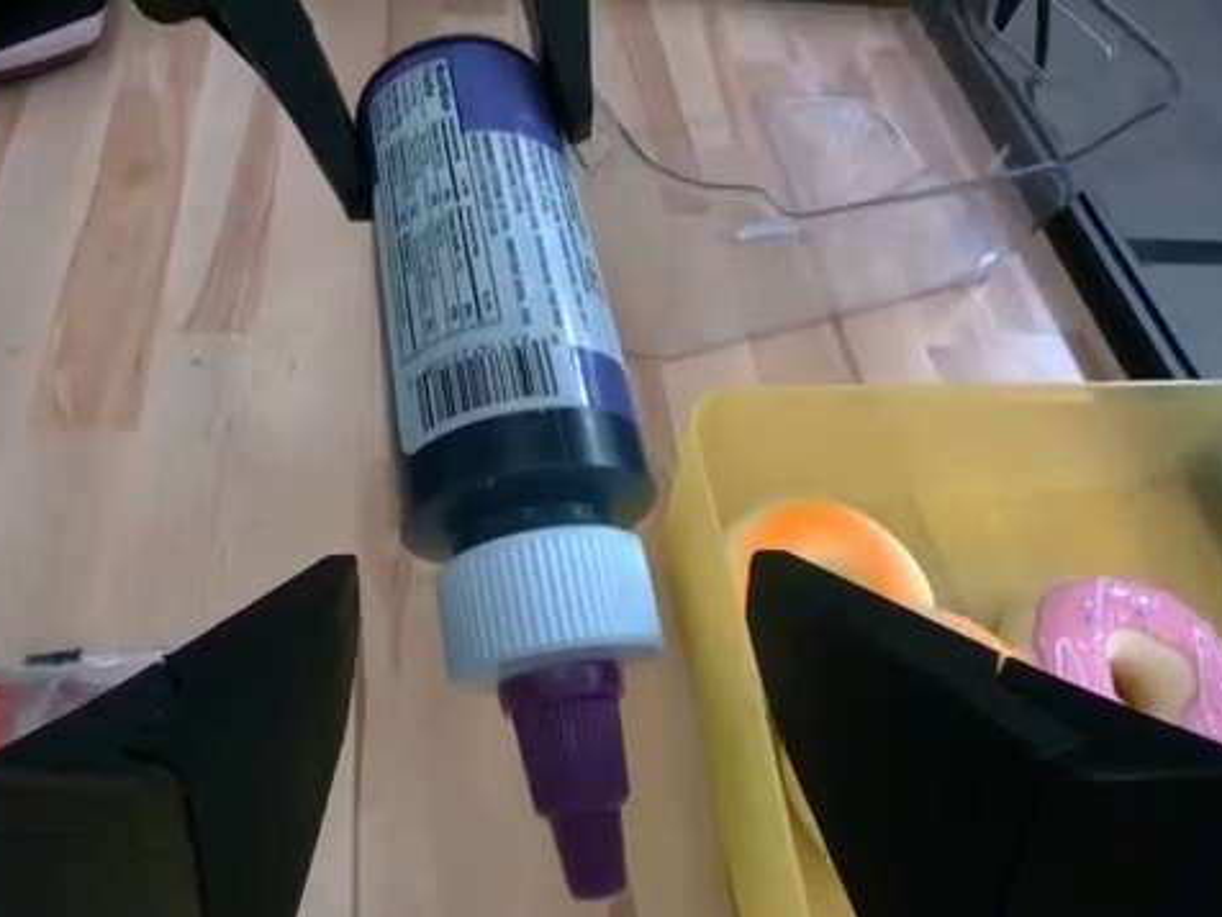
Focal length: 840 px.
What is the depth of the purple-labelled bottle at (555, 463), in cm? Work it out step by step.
Actual size ≈ 3.0 cm
Edges: (402, 480), (642, 454)
Size in pixels = √((642 − 402)² + (480 − 454)²) = 241 px
Depth = focal length × actual size / size in pixels = 840 × 3.0 / 241 = 10.5 cm
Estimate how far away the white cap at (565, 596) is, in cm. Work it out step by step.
Actual size ≈ 2.5 cm
Edges: (440, 617), (651, 582)
Size in pixels = √((651 − 440)² + (617 − 582)²) = 214 px
Depth = focal length × actual size / size in pixels = 840 × 2.5 / 214 = 9.8 cm
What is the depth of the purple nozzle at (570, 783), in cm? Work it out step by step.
Actual size ≈ 1.1 cm
Edges: (531, 790), (627, 774)
Size in pixels = √((627 − 531)² + (790 − 774)²) = 97 px
Depth = focal length × actual size / size in pixels = 840 × 1.1 / 97 = 9.5 cm
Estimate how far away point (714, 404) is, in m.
0.284
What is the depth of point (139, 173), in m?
0.410
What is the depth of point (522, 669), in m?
0.095
